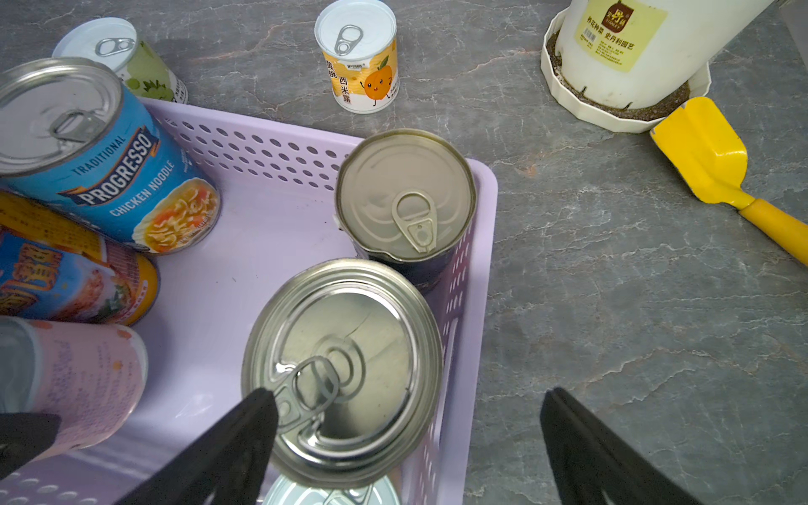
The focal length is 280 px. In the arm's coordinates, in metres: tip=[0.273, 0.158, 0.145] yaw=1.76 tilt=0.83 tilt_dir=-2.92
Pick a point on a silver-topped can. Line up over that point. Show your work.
Silver-topped can: pixel (405, 183)
Where the gripper would land: (409, 399)
Gap right in the image ≈ -0.003 m
Gap up in the image ≈ 0.096 m
Image right, in the arm's axes = (cos(yaw), sin(yaw)) = (cos(1.76), sin(1.76)) = (-0.188, 0.982)
Image up, in the arm's axes = (-sin(yaw), cos(yaw)) = (-0.982, -0.188)
Move = gap right × image right + gap up × image up = -0.003 × (-0.188, 0.982) + 0.096 × (-0.982, -0.188) = (-0.094, -0.021) m
Goal = tip + move = (0.273, 0.158) + (-0.094, -0.021) = (0.179, 0.137) m
Length of the move = √((-0.094)² + (-0.021)²) = 0.096 m
Lined up before moving (within 0.02 m)? 0.096 ≥ 0.02, so no
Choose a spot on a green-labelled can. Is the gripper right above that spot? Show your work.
Green-labelled can: pixel (107, 41)
Where the gripper would land: (409, 399)
Gap right in the image ≈ -0.280 m
Gap up in the image ≈ 0.266 m
Image right, in the arm's axes = (cos(yaw), sin(yaw)) = (cos(1.76), sin(1.76)) = (-0.188, 0.982)
Image up, in the arm's axes = (-sin(yaw), cos(yaw)) = (-0.982, -0.188)
Move = gap right × image right + gap up × image up = -0.280 × (-0.188, 0.982) + 0.266 × (-0.982, -0.188) = (-0.209, -0.325) m
Goal = tip + move = (0.273, 0.158) + (-0.209, -0.325) = (0.064, -0.167) m
Length of the move = √((-0.209)² + (-0.325)²) = 0.386 m
Lined up (within 0.02 m)? 0.386 ≥ 0.02, so no
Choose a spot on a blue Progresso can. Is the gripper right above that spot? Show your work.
Blue Progresso can: pixel (91, 156)
Where the gripper would land: (409, 399)
Gap right in the image ≈ -0.188 m
Gap up in the image ≈ 0.115 m
Image right, in the arm's axes = (cos(yaw), sin(yaw)) = (cos(1.76), sin(1.76)) = (-0.188, 0.982)
Image up, in the arm's axes = (-sin(yaw), cos(yaw)) = (-0.982, -0.188)
Move = gap right × image right + gap up × image up = -0.188 × (-0.188, 0.982) + 0.115 × (-0.982, -0.188) = (-0.078, -0.206) m
Goal = tip + move = (0.273, 0.158) + (-0.078, -0.206) = (0.195, -0.048) m
Length of the move = √((-0.078)² + (-0.206)²) = 0.220 m
Lined up (within 0.02 m)? 0.220 ≥ 0.02, so no
